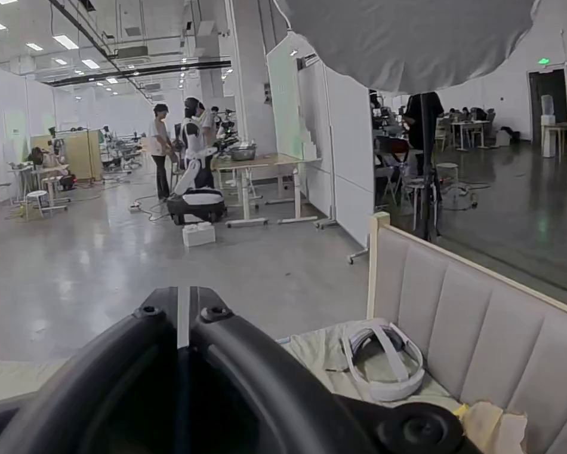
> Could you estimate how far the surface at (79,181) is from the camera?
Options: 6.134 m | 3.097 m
6.134 m
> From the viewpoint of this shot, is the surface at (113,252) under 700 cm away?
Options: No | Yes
Yes
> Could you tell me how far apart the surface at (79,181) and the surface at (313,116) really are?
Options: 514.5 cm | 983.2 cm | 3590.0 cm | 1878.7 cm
514.5 cm
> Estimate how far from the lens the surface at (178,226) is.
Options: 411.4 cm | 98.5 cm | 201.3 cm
411.4 cm
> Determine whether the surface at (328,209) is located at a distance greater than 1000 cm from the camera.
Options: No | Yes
No
